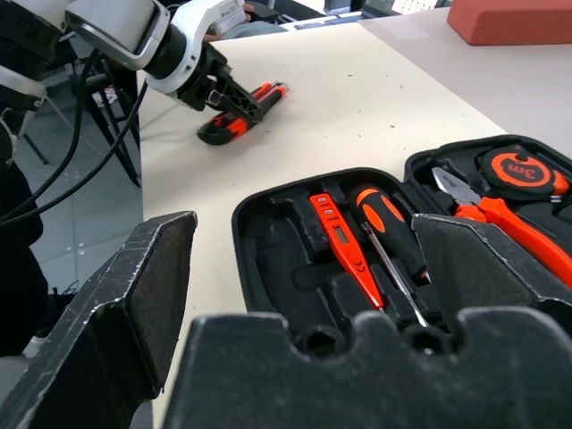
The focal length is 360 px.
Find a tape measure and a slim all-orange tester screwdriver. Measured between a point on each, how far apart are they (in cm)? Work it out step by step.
Tape measure: pixel (518, 167), depth ≈ 29.2 cm
Slim all-orange tester screwdriver: pixel (334, 235), depth ≈ 25.7 cm
Gap across the image ≈ 16.6 cm
Depth gap = 29.2 - 25.7 = 3.5 cm
Straight-line distance = √(gap across the image² + depth gap²) = √(16.6² + 3.5²) = 17.0 cm
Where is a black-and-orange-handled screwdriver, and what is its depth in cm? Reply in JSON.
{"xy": [389, 223], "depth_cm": 26.0}
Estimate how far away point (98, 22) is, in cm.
26.1
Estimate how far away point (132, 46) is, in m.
0.281
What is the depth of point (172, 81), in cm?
31.8
